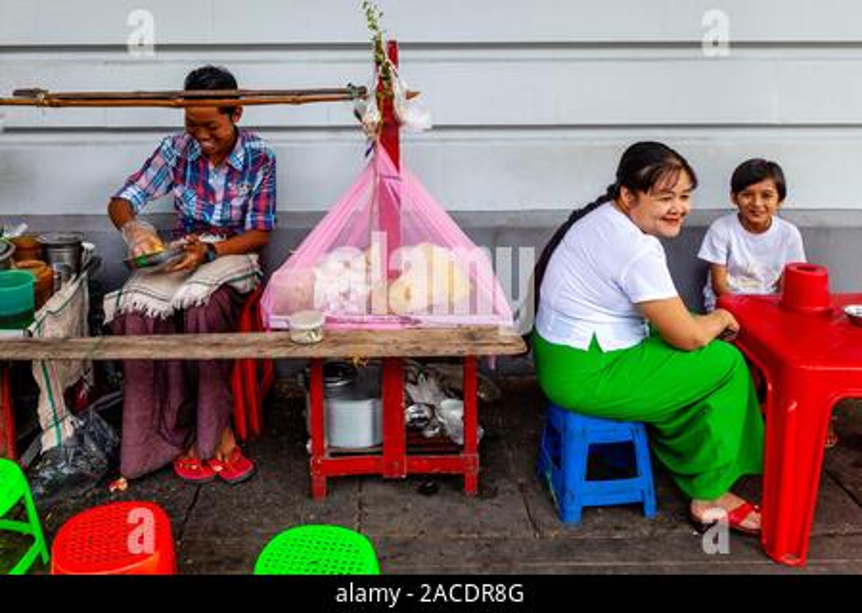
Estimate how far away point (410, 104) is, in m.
3.609
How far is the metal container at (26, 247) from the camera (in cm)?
428.5
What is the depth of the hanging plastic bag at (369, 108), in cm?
361.1
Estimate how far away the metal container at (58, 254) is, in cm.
430.9
